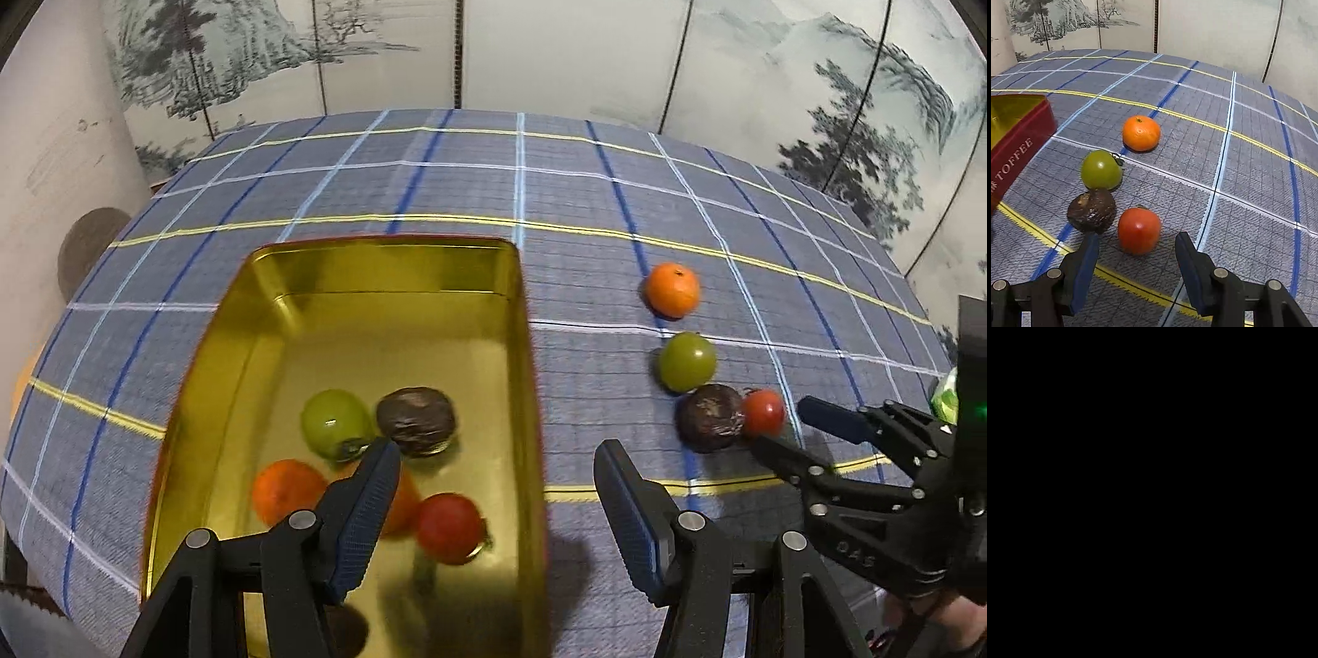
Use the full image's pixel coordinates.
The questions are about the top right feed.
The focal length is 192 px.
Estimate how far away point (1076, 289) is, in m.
0.07
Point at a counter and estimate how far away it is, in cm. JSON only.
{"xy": [1246, 162], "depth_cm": 19.8}
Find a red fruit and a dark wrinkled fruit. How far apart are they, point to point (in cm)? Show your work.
Red fruit: pixel (1139, 230), depth: about 12.5 cm
Dark wrinkled fruit: pixel (1092, 210), depth: about 13.3 cm
Gap in the image plane: about 3.5 cm
Depth gap = 13.3 - 12.5 = 0.8 cm
Total distance = sqrt(gap in the image plane^2 + depth gap^2) = sqrt(3.5^2 + 0.8^2) = 3.6 cm
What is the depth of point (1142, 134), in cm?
18.5
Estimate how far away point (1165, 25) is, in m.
0.59
